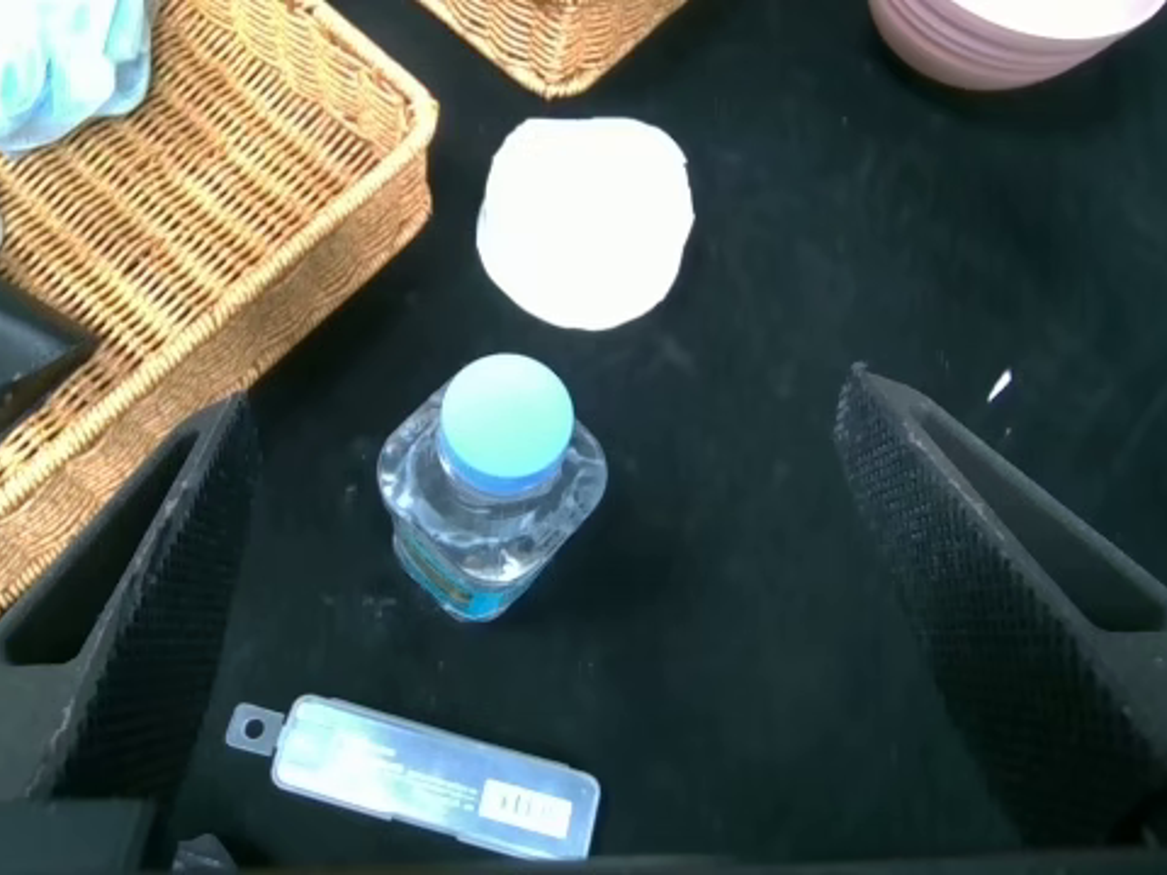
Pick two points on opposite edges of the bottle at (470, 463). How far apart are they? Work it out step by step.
True size ≈ 5.4 cm
Endpoints: (418, 410), (555, 548)
Size in pixels = √((555 - 418)² + (548 - 410)²) = 194 px
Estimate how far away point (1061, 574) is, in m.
0.084
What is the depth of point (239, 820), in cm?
29.6
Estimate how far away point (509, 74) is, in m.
0.421
